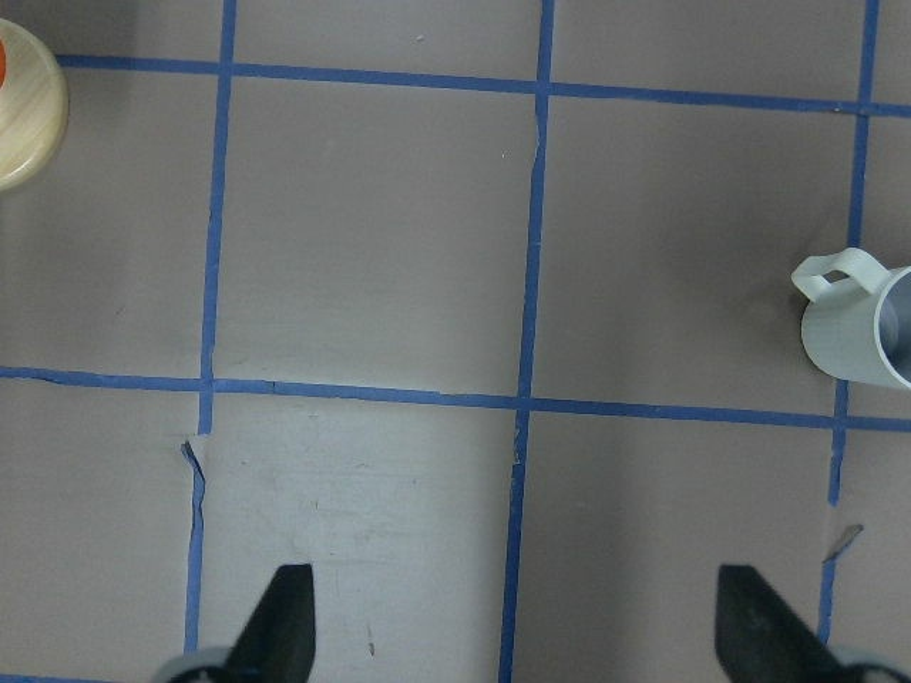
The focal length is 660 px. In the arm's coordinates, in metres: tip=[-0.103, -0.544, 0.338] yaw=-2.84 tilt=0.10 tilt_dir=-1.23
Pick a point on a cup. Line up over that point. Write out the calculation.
Cup: pixel (856, 327)
Going straight down, the gripper lands at: (478, 418)
Gap right in the picture ≈ 0.246 m
Gap up in the picture ≈ 0.064 m
Picture right, in the arm's axes = (cos(yaw), sin(yaw)) = (cos(-2.84), sin(-2.84)) = (-0.955, -0.297)
Picture up, in the arm's axes = (-sin(yaw), cos(yaw)) = (0.297, -0.955)
Move = gap right × picture right + gap up × picture up = 0.246 × (-0.955, -0.297) + 0.064 × (0.297, -0.955) = (-0.216, -0.134) m
Goal = tip + move = (-0.103, -0.544) + (-0.216, -0.134) = (-0.319, -0.678) m
Distance to move = √((-0.216)² + (-0.134)²) = 0.254 m
Lined up before the move (within 0.02 m)? 0.254 ≥ 0.02, so no
